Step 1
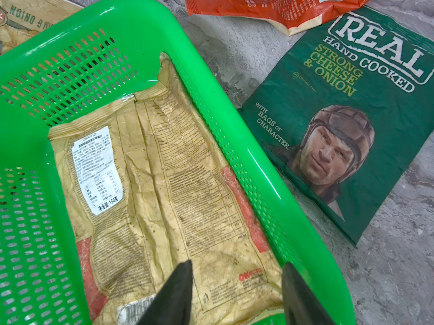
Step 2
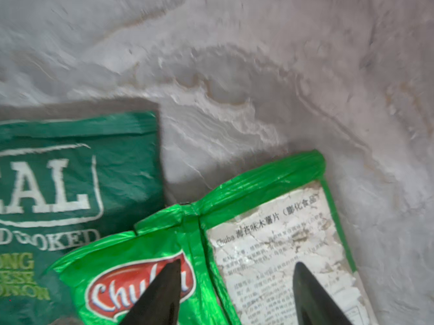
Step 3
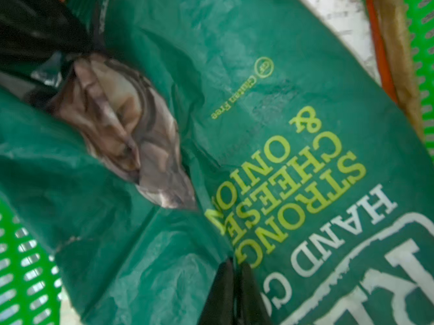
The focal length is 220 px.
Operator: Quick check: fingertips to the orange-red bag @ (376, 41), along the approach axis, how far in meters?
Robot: 0.073 meters
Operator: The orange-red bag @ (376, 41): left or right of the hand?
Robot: Right
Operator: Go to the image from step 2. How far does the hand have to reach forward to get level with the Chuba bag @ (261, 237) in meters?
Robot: 0.025 meters
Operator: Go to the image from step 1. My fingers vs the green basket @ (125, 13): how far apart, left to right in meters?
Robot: 0.122 meters to the left
